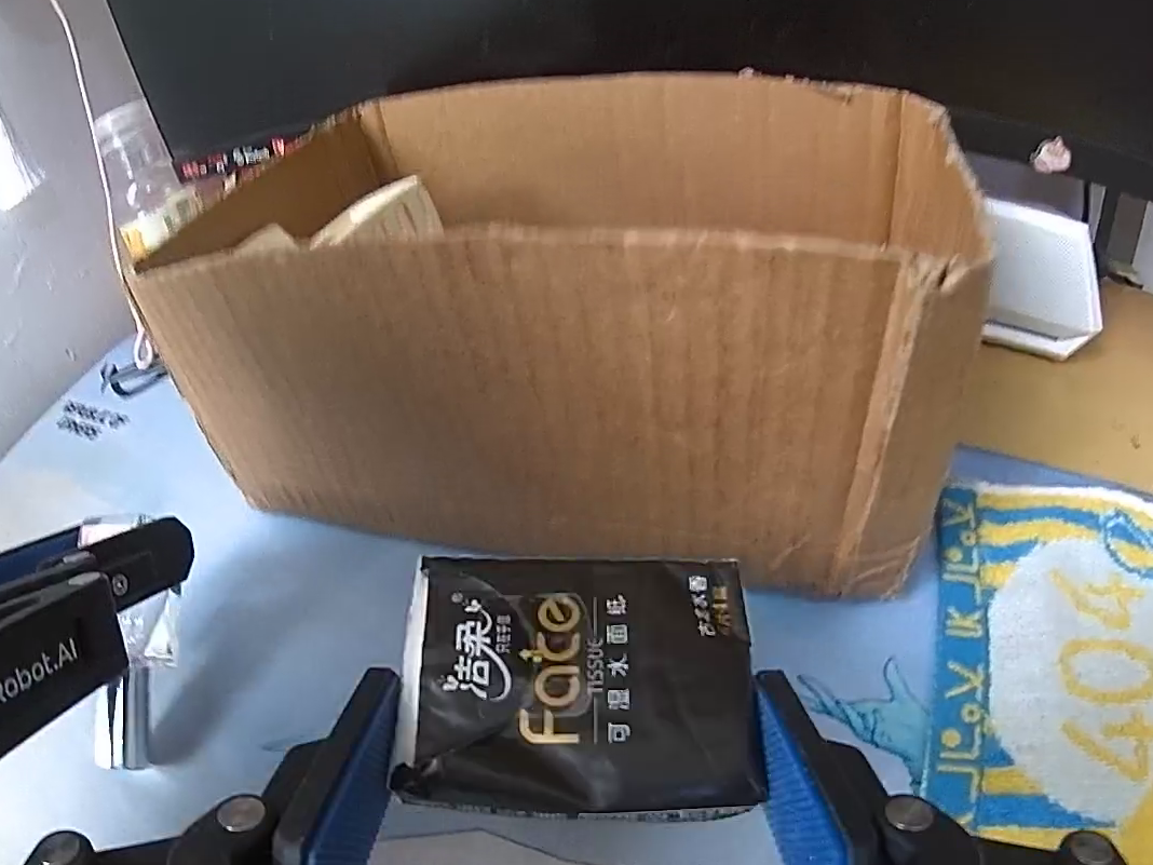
**Question:** Determine the physical width of the black tissue pack at column 566, row 648. Write numbers in words.
**Answer:** Six centimetres.

**Question:** Checking: how far is the box at column 556, row 377 from my camera right now? Write numbers in words.
**Answer:** Thirteen centimetres.

